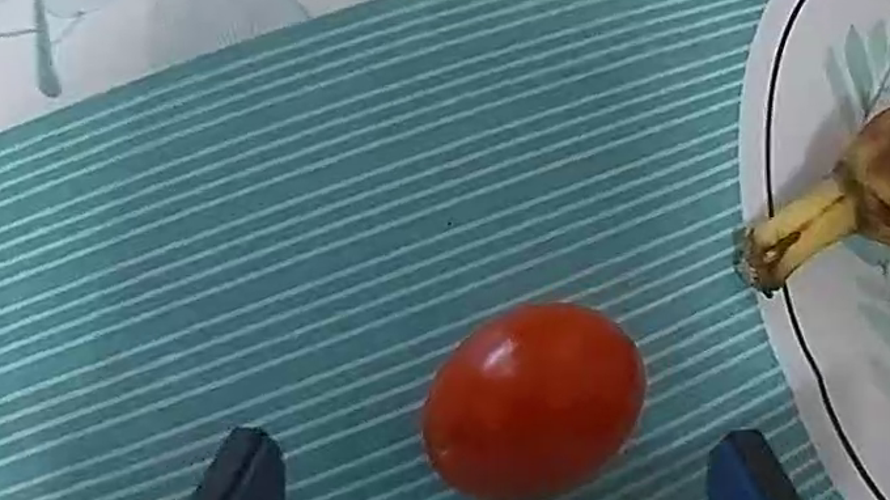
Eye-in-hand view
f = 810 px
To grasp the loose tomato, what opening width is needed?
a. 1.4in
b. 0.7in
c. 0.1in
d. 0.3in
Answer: a
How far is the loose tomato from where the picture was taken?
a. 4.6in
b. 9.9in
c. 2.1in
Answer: a
